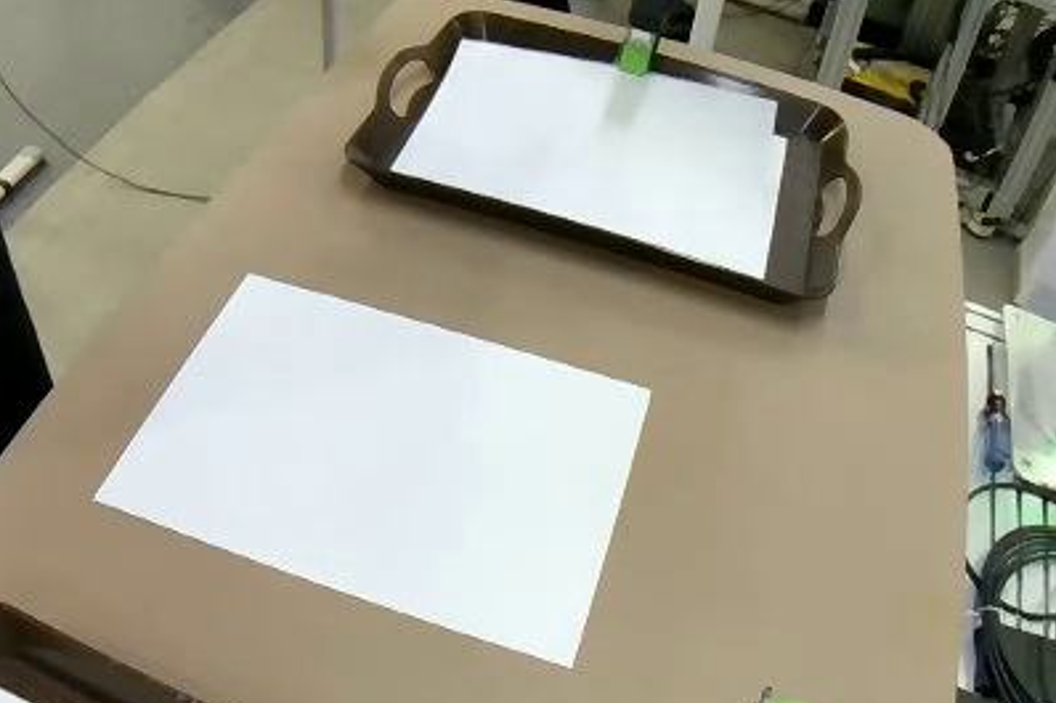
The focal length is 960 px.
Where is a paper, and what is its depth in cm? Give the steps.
Location: (417, 468)
Endpoints: (168, 388), (610, 529)
Size in pixels = √((610 − 168)² + (529 − 388)²) = 464 px
Real size ≈ 29.3 cm
Depth = focal length × real size ÷ size in pixels = 960 × 29.3 ÷ 464 = 60.6 cm
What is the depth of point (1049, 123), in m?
1.865
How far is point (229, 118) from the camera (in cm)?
222.5
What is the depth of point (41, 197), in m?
2.044
